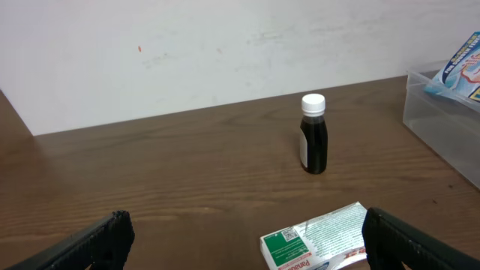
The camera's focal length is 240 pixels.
Q1. Give me the width of the bottle at 313,138, please. A rough figure will do. Answer in a sentence.
A1. The real width of the bottle at 313,138 is roughly 35 millimeters.

Q2. I need the actual distance from the container at 440,117 to the bottle at 313,138, not the on-screen one. A rough figure will do. Answer in a sentence.
A2. The distance of the container at 440,117 from the bottle at 313,138 is about 183 millimeters.

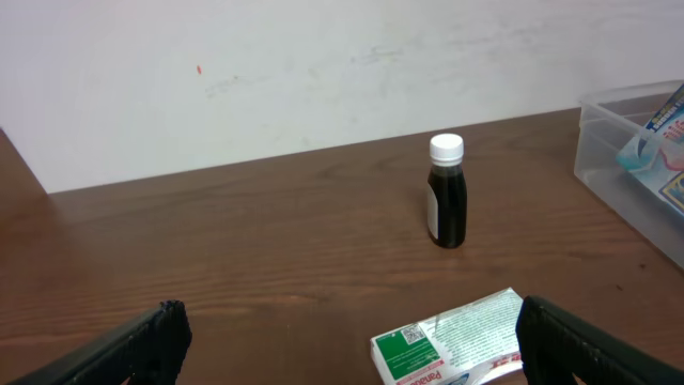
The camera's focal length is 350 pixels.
Q3. I need the actual distance from the container at 625,198 to the bottle at 447,197, not the on-screen one. A rough figure will do. Answer in a sentence.
A3. The distance of the container at 625,198 from the bottle at 447,197 is about 190 millimeters.

